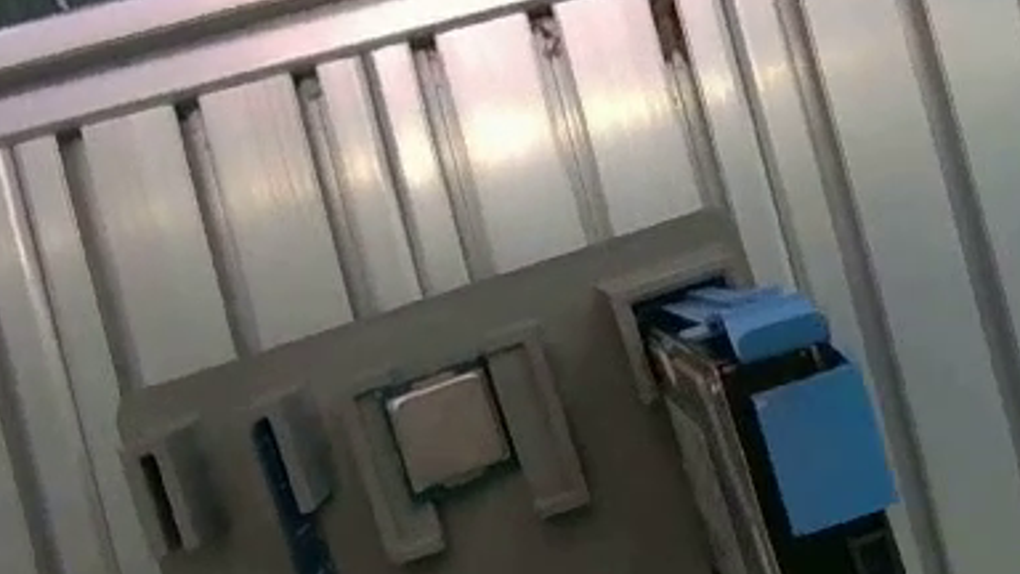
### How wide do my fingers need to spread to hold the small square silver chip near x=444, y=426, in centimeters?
I'd estimate 3.2cm.

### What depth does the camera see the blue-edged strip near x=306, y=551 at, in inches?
That's 12.5in.

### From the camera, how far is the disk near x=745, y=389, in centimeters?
18.9cm or so.

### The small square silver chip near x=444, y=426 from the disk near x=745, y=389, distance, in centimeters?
~15.7cm

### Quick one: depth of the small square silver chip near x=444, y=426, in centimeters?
Somewhere near 32.6cm.

